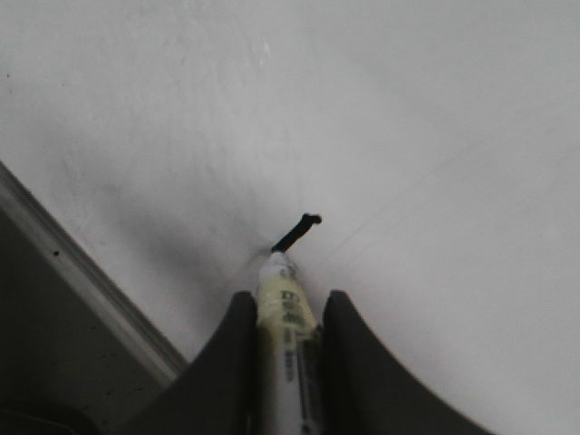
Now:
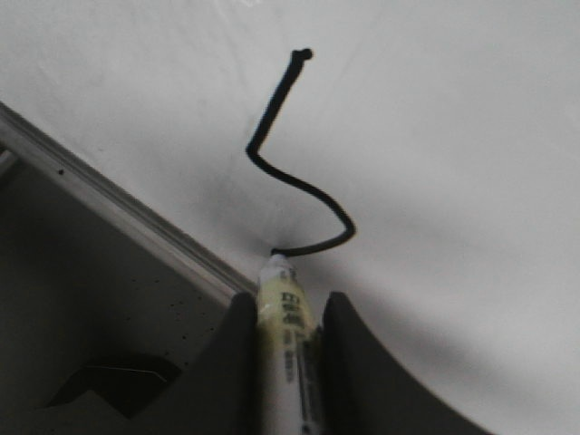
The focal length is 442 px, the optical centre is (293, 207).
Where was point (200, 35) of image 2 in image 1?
[225, 177]
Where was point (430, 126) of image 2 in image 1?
[410, 306]
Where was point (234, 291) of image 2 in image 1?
hidden
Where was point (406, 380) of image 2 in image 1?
on the gripper
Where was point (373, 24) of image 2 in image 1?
[377, 213]
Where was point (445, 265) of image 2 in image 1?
hidden
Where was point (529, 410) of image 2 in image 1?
out of view
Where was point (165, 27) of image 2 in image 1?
[195, 161]
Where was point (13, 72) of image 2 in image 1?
[35, 154]
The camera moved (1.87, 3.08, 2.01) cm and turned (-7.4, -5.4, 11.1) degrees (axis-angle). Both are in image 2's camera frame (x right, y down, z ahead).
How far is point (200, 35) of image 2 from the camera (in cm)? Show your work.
Match in image 1: (225, 177)
Lens distortion: small
Without the rotation = (225, 177) rotated by (7.4, 5.4, -11.1) degrees = (256, 130)
Disparity in y = 130 − 35 = 95 px
Pixels from centre = 130 − 207 = -77 px
Depth = (focal length × move down − pixels from centre × move ahead) ÷ disparity = (442 × 3.08 − (-77) × 2.01) ÷ 95 = (1361.36 − (-154.77)) ÷ 95 = 1516.13 ÷ 95 = 16.0 cm
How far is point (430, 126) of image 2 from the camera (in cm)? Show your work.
Match in image 1: (410, 306)
Lens distortion: small
Without the rotation = (410, 306) rotated by (7.4, 5.4, -11.1) degrees = (465, 221)
Disparity in y = 221 − 126 = 95 px
Pixels from centre = 221 − 207 = 14 px
Depth = (focal length × move down − pixels from centre × move ahead) ÷ disparity = (442 × 3.08 − 14 × 2.01) ÷ 95 = (1361.36 − 28.14) ÷ 95 = 1333.22 ÷ 95 = 14.0 cm
